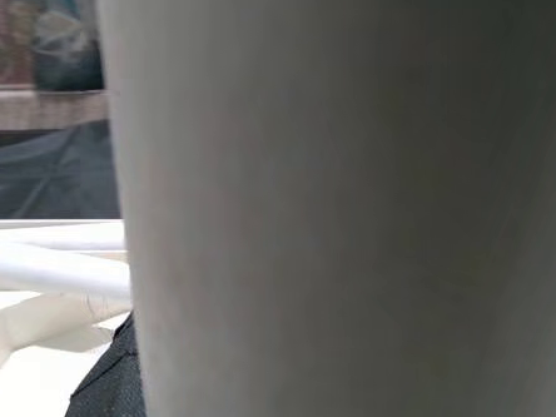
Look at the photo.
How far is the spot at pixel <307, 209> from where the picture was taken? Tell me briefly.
About 4.6 centimetres from the camera.
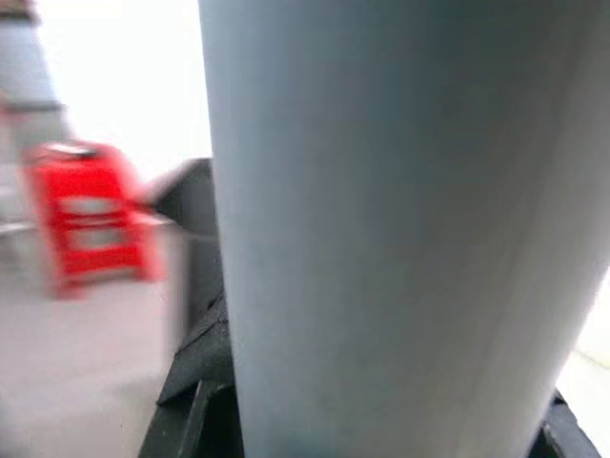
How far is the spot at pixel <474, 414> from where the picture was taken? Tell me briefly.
About 5.6 centimetres from the camera.
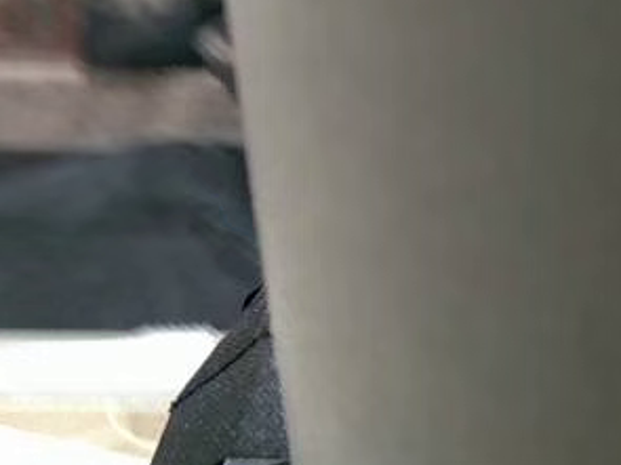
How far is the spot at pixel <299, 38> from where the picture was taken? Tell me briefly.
About 4.9 centimetres from the camera.
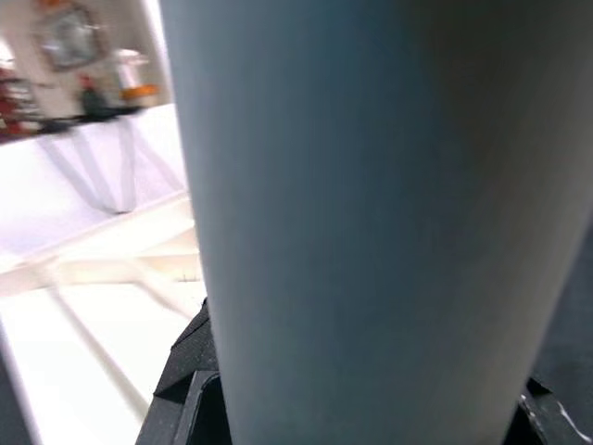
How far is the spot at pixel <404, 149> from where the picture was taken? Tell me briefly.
About 4.2 centimetres from the camera.
